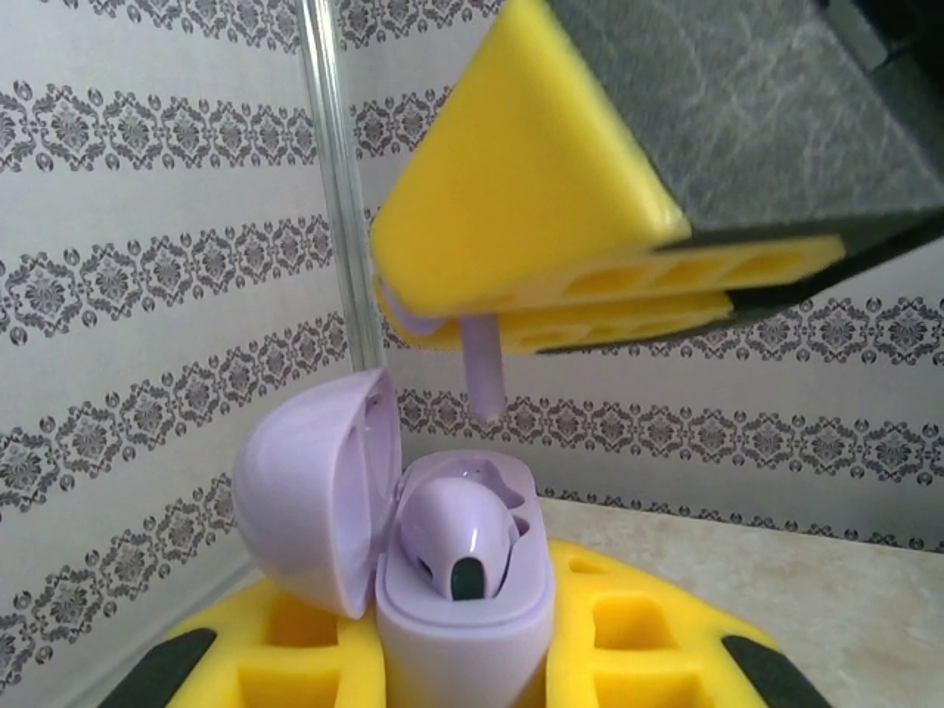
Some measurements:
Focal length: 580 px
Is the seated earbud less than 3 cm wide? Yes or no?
yes
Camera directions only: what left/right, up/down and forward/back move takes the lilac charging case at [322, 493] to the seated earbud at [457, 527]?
right 1.4 cm, down 0.5 cm, forward 0.5 cm
